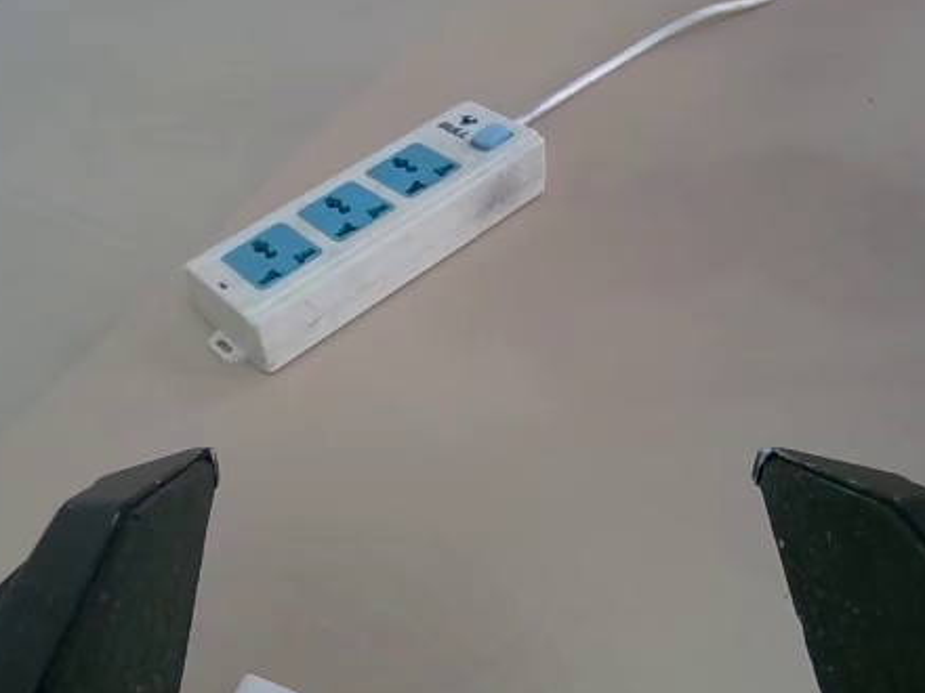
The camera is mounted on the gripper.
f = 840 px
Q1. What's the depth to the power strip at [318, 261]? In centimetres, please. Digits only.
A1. 34.6

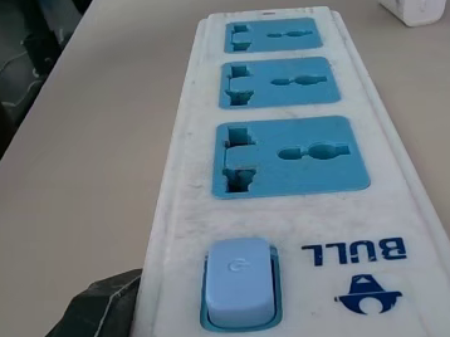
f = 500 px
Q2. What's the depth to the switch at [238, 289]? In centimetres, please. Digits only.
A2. 7.5

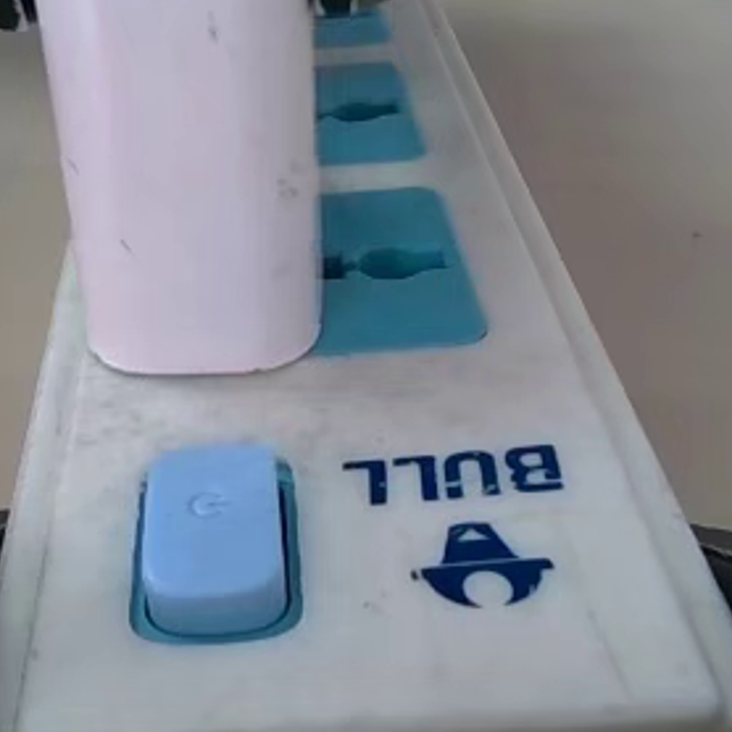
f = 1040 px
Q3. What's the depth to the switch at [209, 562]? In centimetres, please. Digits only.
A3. 7.5

